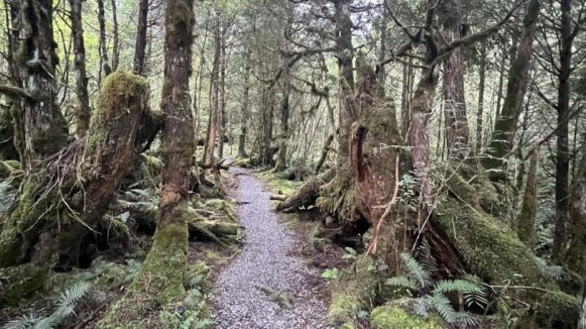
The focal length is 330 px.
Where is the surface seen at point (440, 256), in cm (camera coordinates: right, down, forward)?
(209, 131, 474)

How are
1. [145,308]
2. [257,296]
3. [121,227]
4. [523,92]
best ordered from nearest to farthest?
[145,308], [257,296], [121,227], [523,92]

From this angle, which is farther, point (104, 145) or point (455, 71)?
point (455, 71)

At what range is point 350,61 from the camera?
11.0 metres

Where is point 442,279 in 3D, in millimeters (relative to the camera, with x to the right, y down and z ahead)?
(2065, 1584, 4624)

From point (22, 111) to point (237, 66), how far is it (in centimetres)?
1809

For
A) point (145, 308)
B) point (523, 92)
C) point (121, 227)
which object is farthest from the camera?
point (523, 92)

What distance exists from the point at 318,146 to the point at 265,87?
6884 millimetres

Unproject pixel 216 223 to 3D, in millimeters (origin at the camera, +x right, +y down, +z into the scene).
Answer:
(-1807, 1390, 7832)

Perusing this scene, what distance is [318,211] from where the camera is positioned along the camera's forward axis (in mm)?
9797

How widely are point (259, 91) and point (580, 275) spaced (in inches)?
735

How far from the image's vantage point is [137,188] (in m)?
8.42

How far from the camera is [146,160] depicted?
27.3 feet

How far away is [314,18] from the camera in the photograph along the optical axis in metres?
14.6

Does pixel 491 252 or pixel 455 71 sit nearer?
pixel 491 252

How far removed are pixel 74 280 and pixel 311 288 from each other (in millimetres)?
3548

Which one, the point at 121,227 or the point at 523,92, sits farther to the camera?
the point at 523,92

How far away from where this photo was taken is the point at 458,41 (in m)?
4.68

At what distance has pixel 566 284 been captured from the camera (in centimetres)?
479

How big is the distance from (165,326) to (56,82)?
4.08m

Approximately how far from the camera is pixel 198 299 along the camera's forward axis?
4.45 m

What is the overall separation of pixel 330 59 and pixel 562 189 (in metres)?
16.2

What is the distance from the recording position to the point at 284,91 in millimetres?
19162
